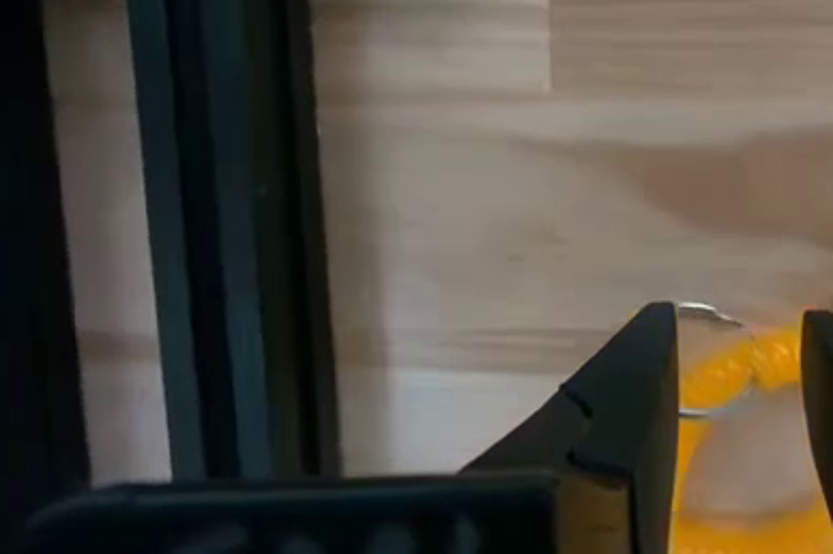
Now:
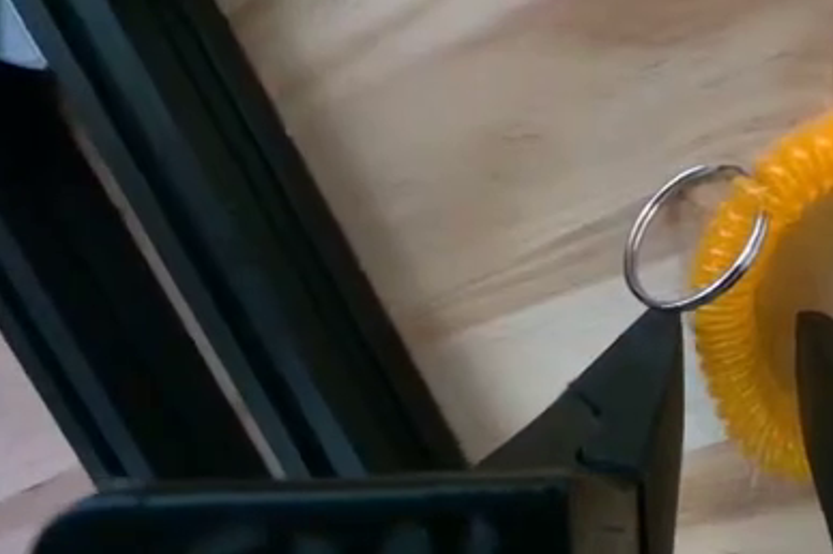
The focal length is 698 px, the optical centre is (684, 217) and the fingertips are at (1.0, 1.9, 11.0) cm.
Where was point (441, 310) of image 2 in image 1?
[392, 344]
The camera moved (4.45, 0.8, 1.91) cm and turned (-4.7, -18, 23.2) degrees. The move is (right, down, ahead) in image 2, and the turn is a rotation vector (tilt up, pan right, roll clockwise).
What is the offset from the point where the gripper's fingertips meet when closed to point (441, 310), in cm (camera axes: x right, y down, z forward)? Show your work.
In image 1: (392, 344)
Lens distortion: small
Corrected for the turn = (392, 344) rotated by (4.7, 18, -23.2) degrees = (679, 335)
Shift in x = 679 - 441 = 238 px
Pixels from centre = 679 - 684 = -5 px
Depth = (focal length * move right - pixels from centre * move ahead) / shift = (698 * 4.45 - (-5) * 1.91) / 238 = (3106.1 - (-9.55)) / 238 = 3115.65 / 238 = 13.1 cm
Right of the camera = (x - centre x) * depth / focal length = (441 - 684) * 13.1 / 698 = -4.6 cm
Down from the camera = (y - centre y) * depth / focal length = (310 - 217) * 13.1 / 698 = 1.7 cm
From the fingertips = (right, down, depth) - fingertips = (-4.6, 1.7, 13.1) - (1.0, 1.9, 11.0) = (-5.6, -0.2, 2.1) cm
Would the fingertips close on that exact spot? no
